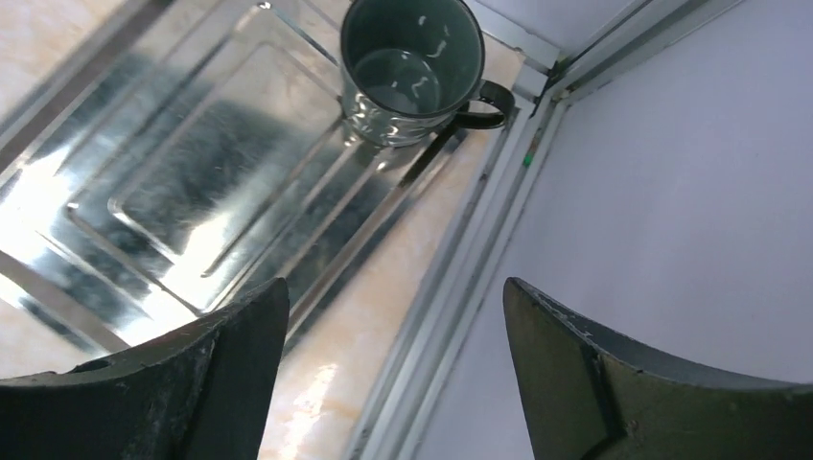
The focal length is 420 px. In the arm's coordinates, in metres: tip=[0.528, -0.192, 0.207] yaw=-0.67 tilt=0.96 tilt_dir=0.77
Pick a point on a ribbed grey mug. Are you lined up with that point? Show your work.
Ribbed grey mug: at (413, 47)
Going straight down, the gripper lands at: (357, 276)
Gap right in the picture ≈ 0.037 m
Gap up in the picture ≈ 0.174 m
Picture right, in the arm's axes = (cos(yaw), sin(yaw)) = (cos(-0.67), sin(-0.67)) = (0.784, -0.621)
Picture up, in the arm's axes = (-sin(yaw), cos(yaw)) = (0.621, 0.784)
Move = gap right * picture right + gap up * picture up = 0.037 * (0.784, -0.621) + 0.174 * (0.621, 0.784) = (0.137, 0.113) m
New position = tip + move = (0.528, -0.192) + (0.137, 0.113) = (0.665, -0.079) m
Distance to move = sqrt(0.137^2 + 0.113^2) = 0.178 m
Lined up (within 0.02 m)? 0.178 >= 0.02, so no
